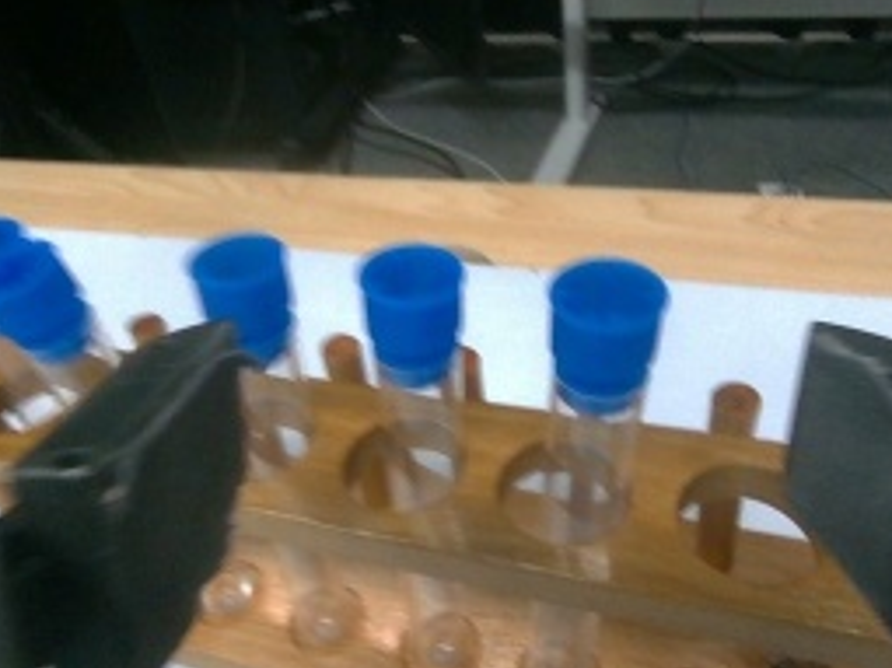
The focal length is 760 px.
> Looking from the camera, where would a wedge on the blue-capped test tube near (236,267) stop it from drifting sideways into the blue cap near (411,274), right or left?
right
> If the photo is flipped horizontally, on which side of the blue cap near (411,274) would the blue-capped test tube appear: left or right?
right
